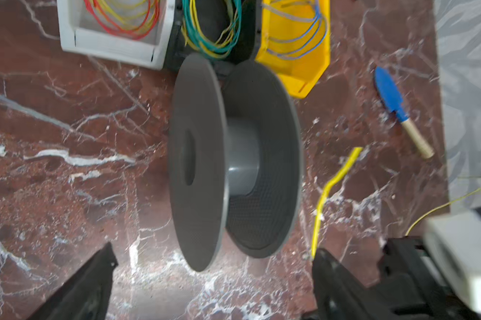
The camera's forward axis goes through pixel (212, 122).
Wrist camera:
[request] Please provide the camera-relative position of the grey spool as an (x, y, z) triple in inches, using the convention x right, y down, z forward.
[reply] [0.2, 0.3, 6.9]
